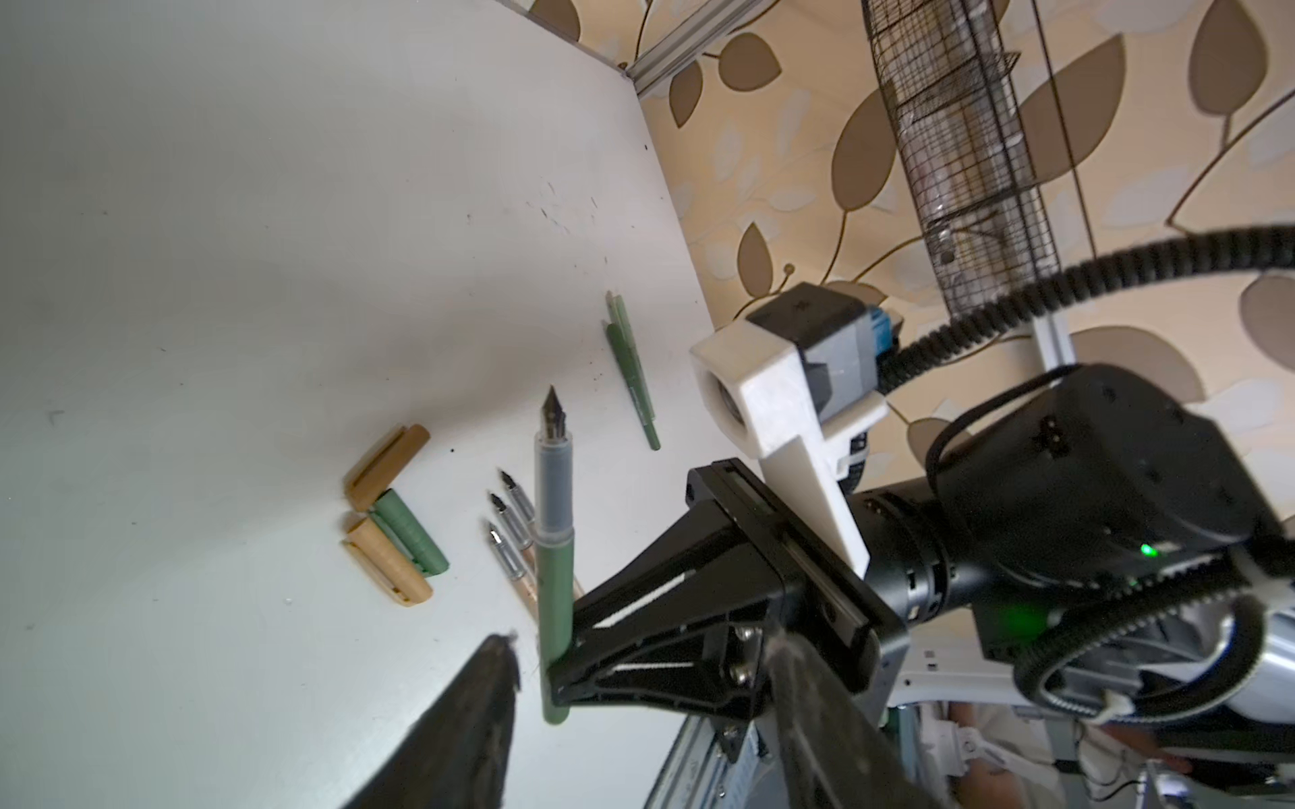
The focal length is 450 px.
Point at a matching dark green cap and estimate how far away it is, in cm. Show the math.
Pixel: (411, 532)
Endpoints: (378, 498), (444, 572)
Size in the image = √((444 - 378)² + (572 - 498)²) = 99 px
Actual size ≈ 5.7 cm
Depth = focal length × actual size / size in the image = 450 × 5.7 / 99 = 25.9 cm
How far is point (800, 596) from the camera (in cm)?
14.7
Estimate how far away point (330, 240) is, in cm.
27.8
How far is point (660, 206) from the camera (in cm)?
67.5
